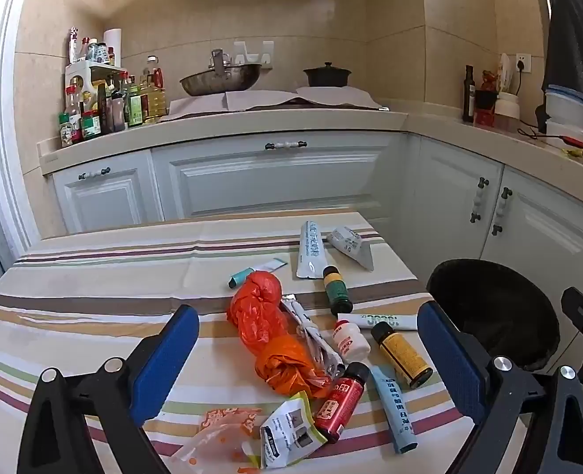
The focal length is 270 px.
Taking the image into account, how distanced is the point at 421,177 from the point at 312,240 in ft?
1.969

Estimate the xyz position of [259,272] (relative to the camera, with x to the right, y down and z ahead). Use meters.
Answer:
(-0.033, 0.037, 0.277)

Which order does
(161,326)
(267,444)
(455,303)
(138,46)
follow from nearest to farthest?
(267,444), (161,326), (455,303), (138,46)

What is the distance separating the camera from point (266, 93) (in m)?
0.763

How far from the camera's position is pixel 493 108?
74.8 cm

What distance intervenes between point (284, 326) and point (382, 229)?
2.696ft

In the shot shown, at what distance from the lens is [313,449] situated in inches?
5.48

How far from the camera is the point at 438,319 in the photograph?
0.089 meters

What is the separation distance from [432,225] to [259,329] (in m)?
0.727

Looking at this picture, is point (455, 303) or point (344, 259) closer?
point (344, 259)

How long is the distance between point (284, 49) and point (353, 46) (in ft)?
1.192

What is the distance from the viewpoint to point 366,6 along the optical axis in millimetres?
985

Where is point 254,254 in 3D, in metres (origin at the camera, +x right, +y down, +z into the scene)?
(-0.054, 0.026, 0.391)

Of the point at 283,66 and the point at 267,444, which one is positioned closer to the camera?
the point at 267,444

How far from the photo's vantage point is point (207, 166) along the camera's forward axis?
0.743m

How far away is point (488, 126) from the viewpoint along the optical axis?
79.7 centimetres

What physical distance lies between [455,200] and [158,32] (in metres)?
1.428

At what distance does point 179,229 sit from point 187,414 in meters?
0.357

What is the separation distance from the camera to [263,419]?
0.159 meters

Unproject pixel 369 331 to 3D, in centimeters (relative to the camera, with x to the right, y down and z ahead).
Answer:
(7.8, 9.5, 25.4)

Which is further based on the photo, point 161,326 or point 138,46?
point 138,46

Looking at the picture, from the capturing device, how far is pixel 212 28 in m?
0.950

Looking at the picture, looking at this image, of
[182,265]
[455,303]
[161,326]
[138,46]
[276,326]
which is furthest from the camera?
[138,46]
